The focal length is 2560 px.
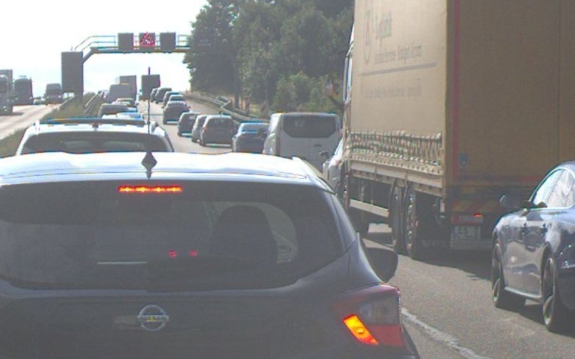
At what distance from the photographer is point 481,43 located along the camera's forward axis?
28400 mm

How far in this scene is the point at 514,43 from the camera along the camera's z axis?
93.4 ft

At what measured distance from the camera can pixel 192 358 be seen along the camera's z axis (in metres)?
7.44

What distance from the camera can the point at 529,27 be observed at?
2846 cm

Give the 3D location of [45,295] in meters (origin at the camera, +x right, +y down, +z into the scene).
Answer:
(-0.71, 0.34, 7.49)

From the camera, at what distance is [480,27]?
93.3 feet

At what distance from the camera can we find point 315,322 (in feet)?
24.7

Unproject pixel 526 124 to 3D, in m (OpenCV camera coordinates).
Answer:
(2.66, -0.60, 28.46)

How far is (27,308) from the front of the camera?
24.9 ft

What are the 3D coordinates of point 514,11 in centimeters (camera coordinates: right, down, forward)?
(252, -186, 2844)

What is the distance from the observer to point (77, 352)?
7.41 meters

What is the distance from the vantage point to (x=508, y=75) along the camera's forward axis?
28.5m
